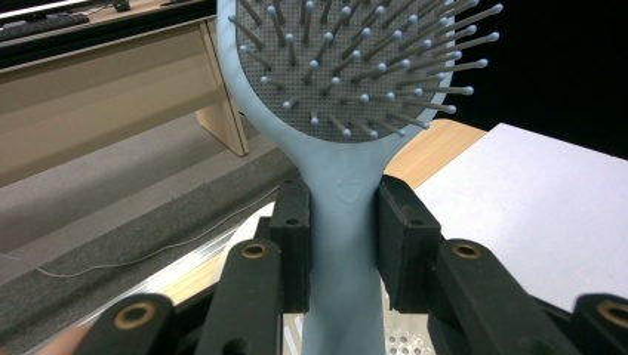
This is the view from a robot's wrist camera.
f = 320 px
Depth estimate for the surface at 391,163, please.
435 mm.
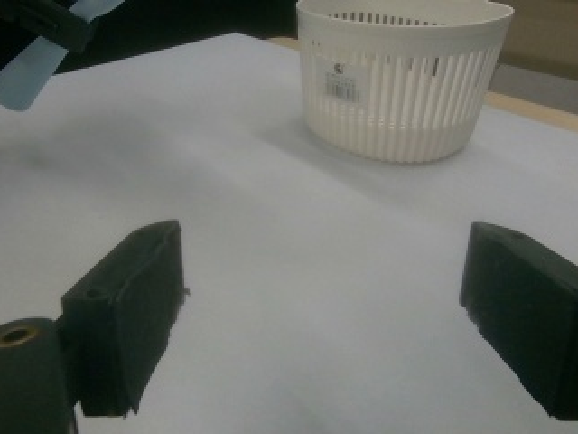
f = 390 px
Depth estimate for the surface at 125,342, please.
63 mm.
